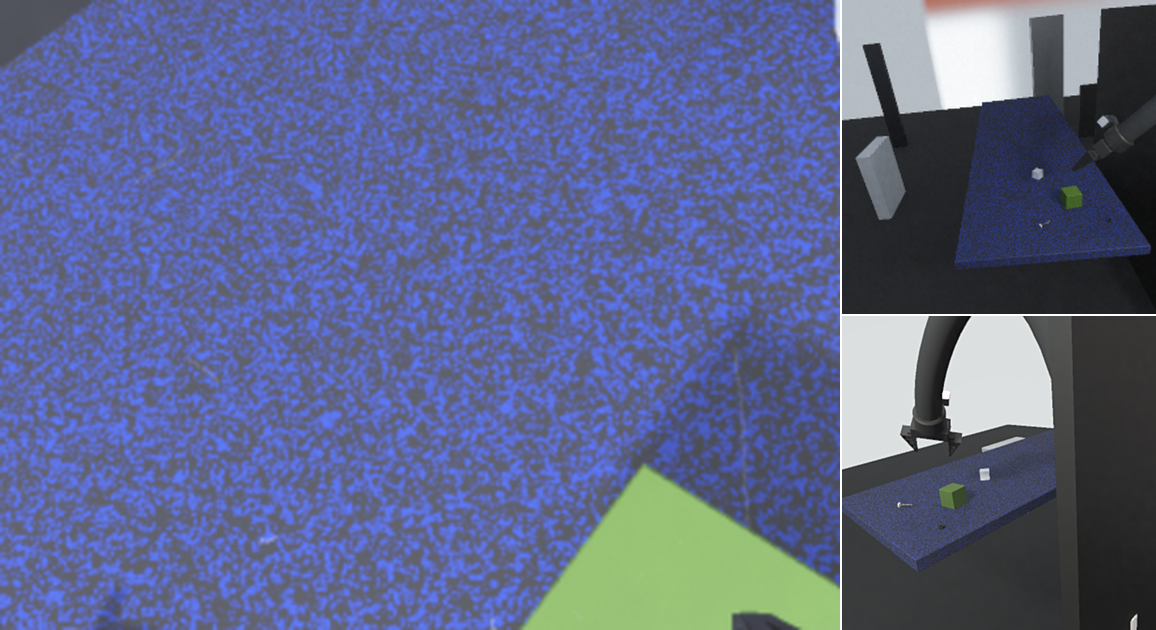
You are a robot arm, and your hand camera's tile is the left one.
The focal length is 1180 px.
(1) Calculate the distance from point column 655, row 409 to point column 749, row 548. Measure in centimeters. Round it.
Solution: approx 8 cm
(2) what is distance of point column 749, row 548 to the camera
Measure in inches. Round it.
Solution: Point column 749, row 548 sits about 9 in away.
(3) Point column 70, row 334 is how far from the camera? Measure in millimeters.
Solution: It's roughly 376 mm from the lens.
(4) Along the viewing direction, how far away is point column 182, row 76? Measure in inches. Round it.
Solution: That's 17 in.
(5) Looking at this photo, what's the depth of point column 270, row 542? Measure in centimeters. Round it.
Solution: I'd estimate 32 cm.
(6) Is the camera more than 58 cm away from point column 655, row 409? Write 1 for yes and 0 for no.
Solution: 0
